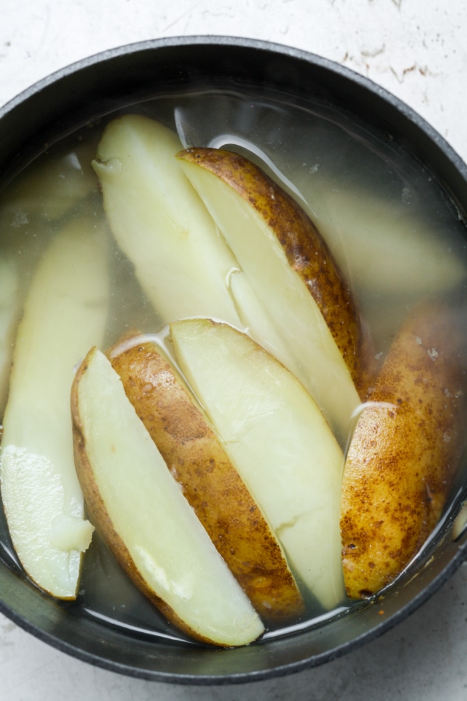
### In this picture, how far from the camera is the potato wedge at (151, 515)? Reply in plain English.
From the lens, the potato wedge at (151, 515) is about 310 millimeters away.

